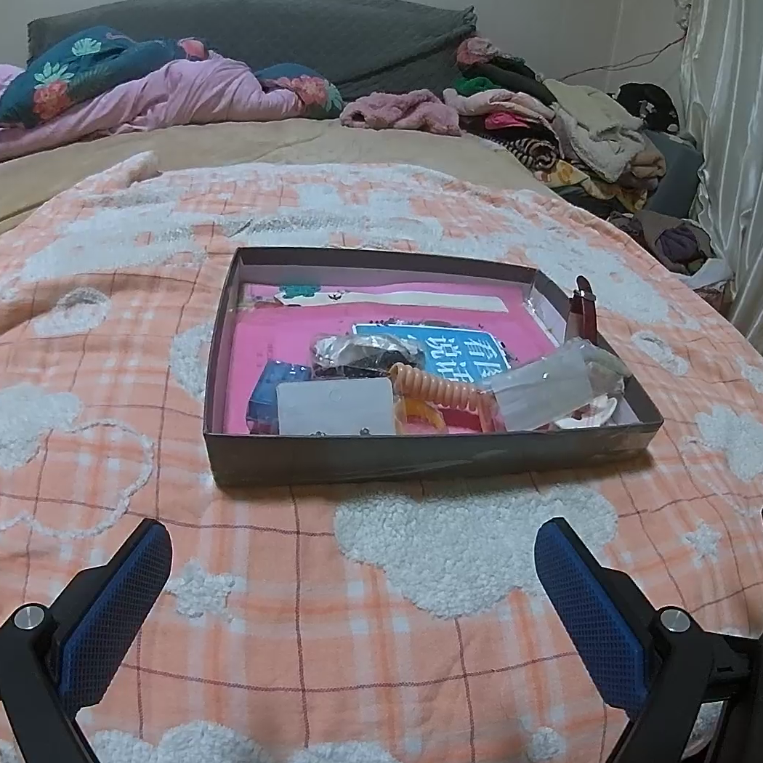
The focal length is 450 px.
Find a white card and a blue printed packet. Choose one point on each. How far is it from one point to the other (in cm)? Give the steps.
White card: pixel (333, 409), depth ≈ 24.2 cm
Blue printed packet: pixel (453, 354), depth ≈ 34.2 cm
Difference in the image plane ≈ 9.8 cm
Depth difference = 34.2 - 24.2 = 10.0 cm
Total distance = √(difference in the image plane² + depth difference²) = √(9.8² + 10.0²) = 14.0 cm
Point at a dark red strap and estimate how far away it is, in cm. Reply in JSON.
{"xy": [587, 315], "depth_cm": 32.7}
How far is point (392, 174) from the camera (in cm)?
76.3
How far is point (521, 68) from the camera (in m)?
1.514
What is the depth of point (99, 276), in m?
0.350
